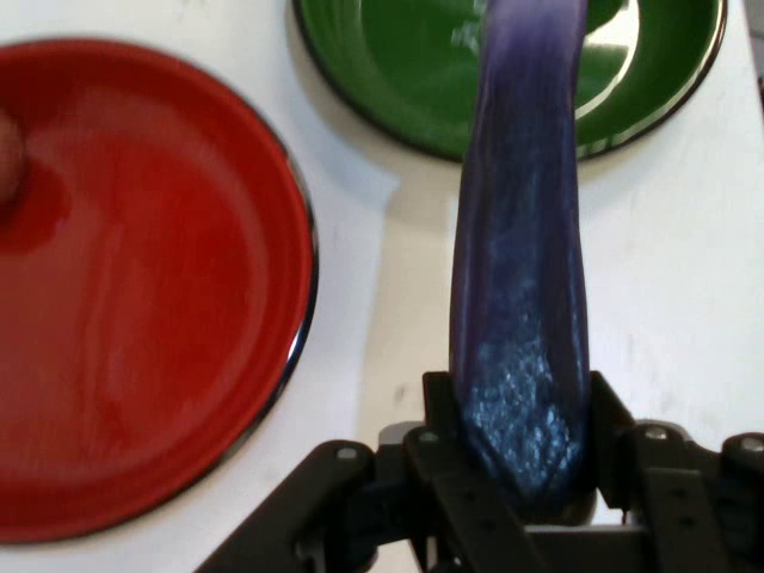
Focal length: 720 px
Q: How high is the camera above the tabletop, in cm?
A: The lens's height over the tabletop is 34.0 cm.
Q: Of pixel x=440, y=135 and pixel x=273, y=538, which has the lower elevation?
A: The one that's lower is pixel x=440, y=135.
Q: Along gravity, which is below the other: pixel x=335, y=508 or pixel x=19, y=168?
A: Of pixel x=335, y=508 and pixel x=19, y=168, pixel x=19, y=168 is lower.
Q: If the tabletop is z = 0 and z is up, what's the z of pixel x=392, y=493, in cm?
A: Pixel x=392, y=493 is 20.3 cm above the tabletop.
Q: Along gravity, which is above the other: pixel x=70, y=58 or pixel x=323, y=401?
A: The one that's higher is pixel x=70, y=58.
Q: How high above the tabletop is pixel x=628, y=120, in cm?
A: Relative to the tabletop, the height of pixel x=628, y=120 is 2.0 cm.
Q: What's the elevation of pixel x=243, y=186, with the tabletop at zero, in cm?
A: Measured up from the tabletop, pixel x=243, y=186 is at 1.6 cm.
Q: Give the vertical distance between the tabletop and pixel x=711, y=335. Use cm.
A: Measured up from the tabletop, pixel x=711, y=335 is at 0.0 cm.
